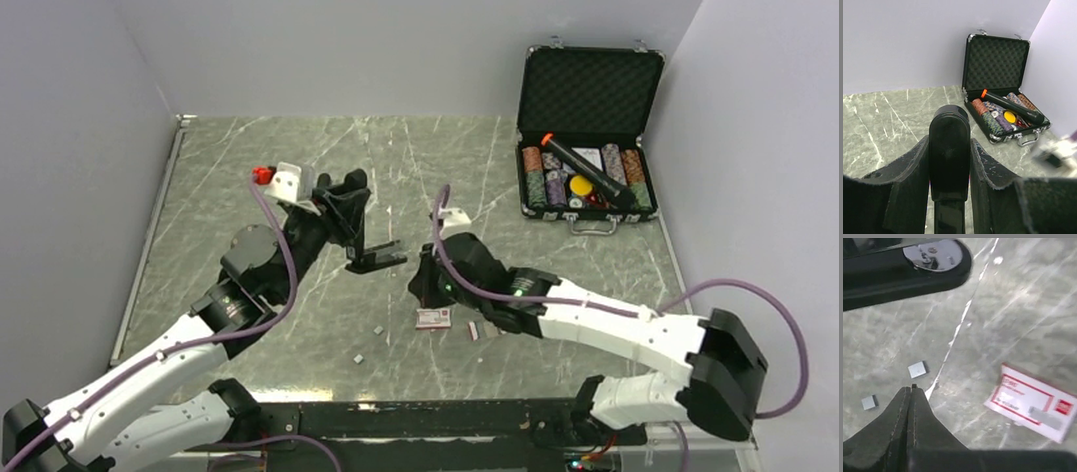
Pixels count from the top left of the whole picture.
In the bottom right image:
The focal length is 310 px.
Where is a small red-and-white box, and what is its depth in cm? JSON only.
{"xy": [1033, 404], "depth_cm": 24.8}
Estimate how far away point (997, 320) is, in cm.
27.1
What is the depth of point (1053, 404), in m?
0.242
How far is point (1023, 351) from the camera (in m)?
0.262
